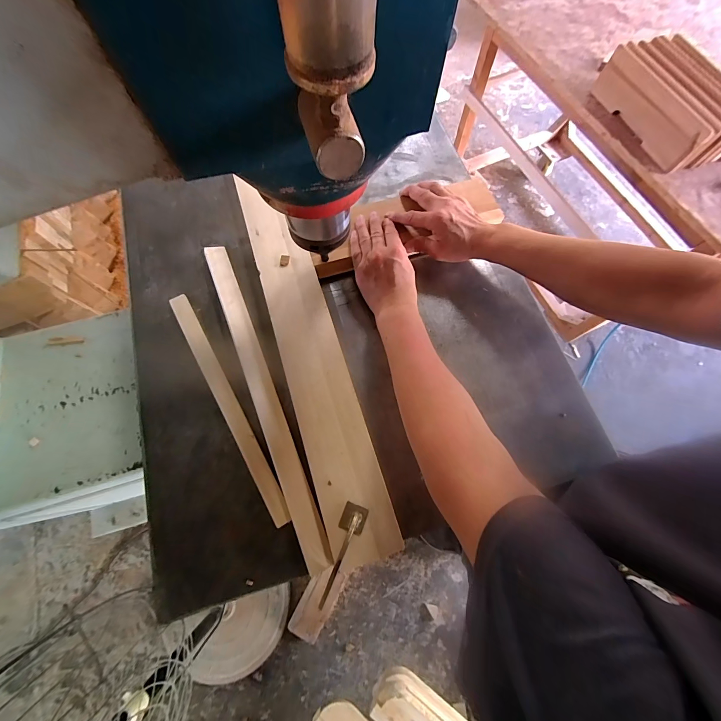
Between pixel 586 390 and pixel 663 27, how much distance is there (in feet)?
4.02

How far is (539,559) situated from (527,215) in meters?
1.94

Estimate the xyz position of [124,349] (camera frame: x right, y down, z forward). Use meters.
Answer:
(-0.534, -0.026, 0.705)

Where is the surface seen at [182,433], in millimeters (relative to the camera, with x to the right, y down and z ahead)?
(-235, 97, 411)

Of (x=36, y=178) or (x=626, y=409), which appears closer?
(x=36, y=178)

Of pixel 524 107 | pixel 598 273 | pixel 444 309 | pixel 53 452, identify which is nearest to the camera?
pixel 598 273

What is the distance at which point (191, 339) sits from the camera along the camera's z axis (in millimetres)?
446

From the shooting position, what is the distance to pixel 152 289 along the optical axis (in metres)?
0.47

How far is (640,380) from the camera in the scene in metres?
1.33

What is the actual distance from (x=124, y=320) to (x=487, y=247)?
2.596 feet

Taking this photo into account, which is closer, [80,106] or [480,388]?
[80,106]

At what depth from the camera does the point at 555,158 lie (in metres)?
1.62

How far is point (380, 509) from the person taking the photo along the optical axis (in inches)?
14.33

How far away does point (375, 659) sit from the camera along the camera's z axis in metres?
1.10

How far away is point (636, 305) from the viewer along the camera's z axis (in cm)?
35.8

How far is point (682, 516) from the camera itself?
22.2cm

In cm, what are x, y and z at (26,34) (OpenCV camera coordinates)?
(-14.4, -14.1, 13.4)

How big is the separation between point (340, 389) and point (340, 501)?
5.30 inches

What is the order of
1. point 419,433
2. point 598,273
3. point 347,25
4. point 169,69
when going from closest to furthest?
point 347,25 < point 169,69 < point 419,433 < point 598,273

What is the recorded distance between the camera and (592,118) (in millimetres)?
811

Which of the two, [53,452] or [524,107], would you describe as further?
[524,107]

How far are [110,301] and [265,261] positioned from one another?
1.05 m

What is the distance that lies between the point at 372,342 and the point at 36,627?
158.7 cm
